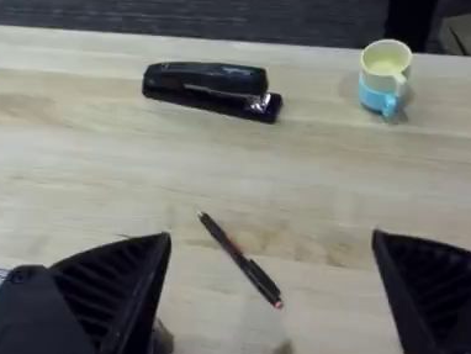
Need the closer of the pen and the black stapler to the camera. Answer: pen
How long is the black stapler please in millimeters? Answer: 175
